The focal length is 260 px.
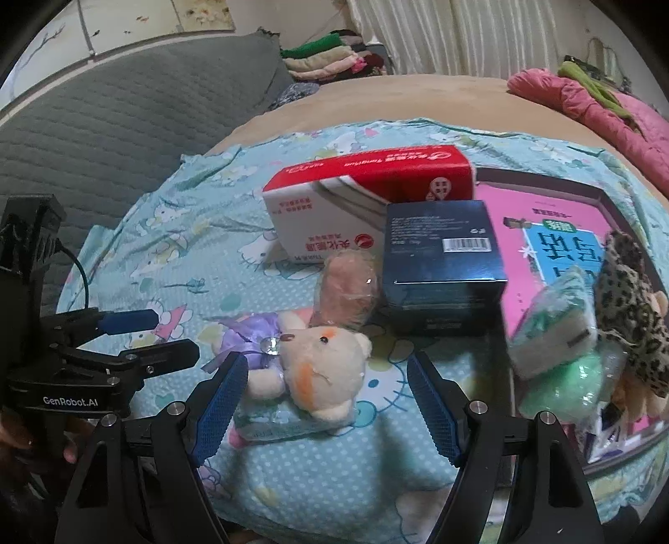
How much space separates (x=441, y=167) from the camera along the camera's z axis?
165mm

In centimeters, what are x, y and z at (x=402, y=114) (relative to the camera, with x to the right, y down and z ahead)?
(18.1, -42.9, 52.3)

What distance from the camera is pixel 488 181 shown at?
0.809ft

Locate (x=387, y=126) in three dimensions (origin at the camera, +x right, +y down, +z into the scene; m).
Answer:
(0.124, -0.344, 0.470)

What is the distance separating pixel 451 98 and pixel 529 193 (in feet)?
2.125

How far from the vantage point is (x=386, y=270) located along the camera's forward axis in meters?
0.146

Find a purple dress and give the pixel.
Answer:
(249, 341)

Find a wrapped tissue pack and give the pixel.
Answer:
[552, 326]

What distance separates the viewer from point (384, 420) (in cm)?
14.4

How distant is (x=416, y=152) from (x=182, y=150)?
82.5 cm

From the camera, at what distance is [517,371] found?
108 mm

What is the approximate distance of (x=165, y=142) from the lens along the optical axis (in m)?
0.612

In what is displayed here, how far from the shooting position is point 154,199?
0.474m

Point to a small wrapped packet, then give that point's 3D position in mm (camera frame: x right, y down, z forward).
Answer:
(284, 427), at (-27, 83, 136)

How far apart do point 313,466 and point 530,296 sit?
0.665 ft

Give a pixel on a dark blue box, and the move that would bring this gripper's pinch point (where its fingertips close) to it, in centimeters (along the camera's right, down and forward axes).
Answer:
[443,268], offset (6.2, -4.7, 0.6)

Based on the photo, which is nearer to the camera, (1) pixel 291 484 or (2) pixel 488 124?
(1) pixel 291 484

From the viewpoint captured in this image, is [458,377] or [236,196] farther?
[236,196]

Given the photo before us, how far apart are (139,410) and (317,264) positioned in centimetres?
23.8

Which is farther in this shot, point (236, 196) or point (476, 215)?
point (236, 196)

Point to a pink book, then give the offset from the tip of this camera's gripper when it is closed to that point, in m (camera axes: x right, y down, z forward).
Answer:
(543, 209), offset (0.248, -0.126, 0.085)

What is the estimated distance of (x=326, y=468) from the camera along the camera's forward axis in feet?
0.426

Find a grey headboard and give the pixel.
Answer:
(104, 138)
